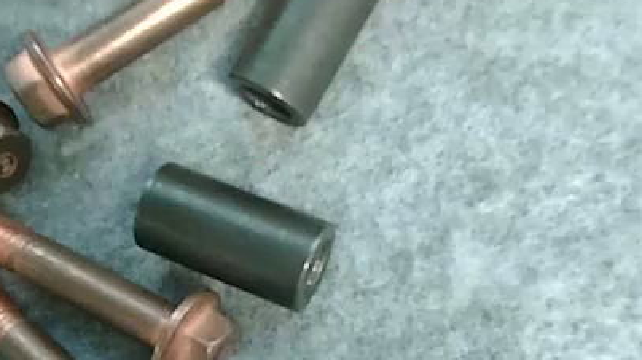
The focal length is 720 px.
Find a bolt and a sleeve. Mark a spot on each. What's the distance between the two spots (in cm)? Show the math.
Bolt: at (75, 273), depth ≈ 13.7 cm
Sleeve: at (234, 236), depth ≈ 12.4 cm
Gap across the image ≈ 3.2 cm
Depth gap = 13.7 − 12.4 = 1.3 cm
Distance = √(gap across the image² + depth gap²) = √(3.2² + 1.3²) = 3.5 cm
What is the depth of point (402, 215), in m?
0.139
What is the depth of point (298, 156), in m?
0.144
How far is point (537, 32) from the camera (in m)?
0.140
